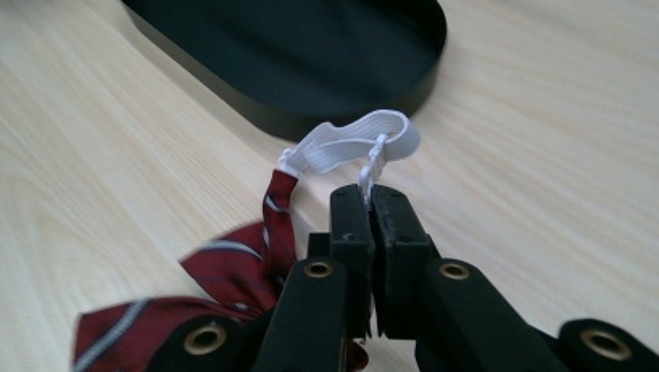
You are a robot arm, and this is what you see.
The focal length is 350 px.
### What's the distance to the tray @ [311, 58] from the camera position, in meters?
0.257

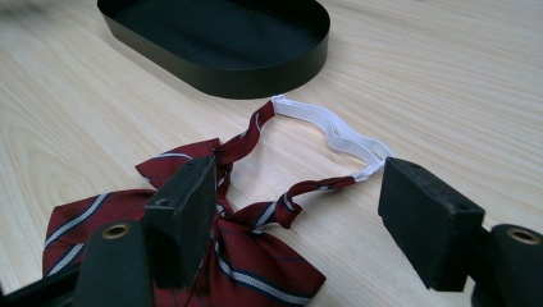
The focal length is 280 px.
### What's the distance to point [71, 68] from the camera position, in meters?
0.286

